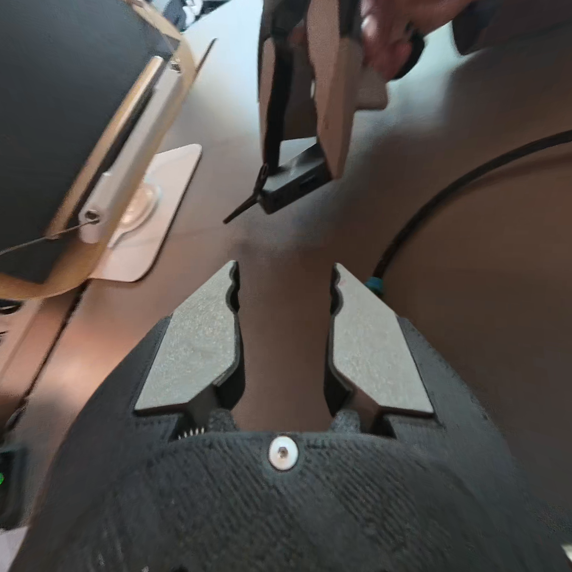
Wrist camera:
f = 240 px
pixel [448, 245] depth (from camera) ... 0.160 meters
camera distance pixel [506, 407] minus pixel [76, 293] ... -0.233 meters
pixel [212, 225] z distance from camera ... 0.275 meters
